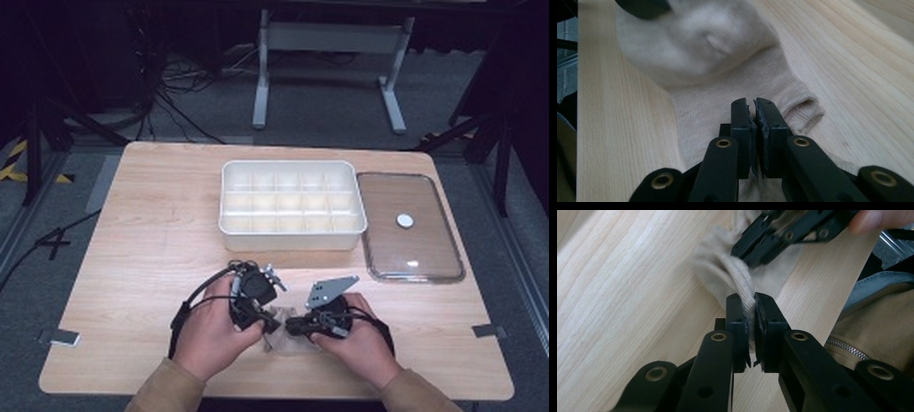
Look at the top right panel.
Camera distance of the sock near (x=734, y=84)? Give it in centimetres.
Roughly 11 centimetres.
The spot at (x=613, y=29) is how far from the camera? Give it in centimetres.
Roughly 18 centimetres.
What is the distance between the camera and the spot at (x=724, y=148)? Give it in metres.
Roughly 0.06 metres.
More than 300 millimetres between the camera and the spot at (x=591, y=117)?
No.
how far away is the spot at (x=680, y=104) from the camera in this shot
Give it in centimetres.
Roughly 12 centimetres.
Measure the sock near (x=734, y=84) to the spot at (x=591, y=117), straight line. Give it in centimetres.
Roughly 11 centimetres.
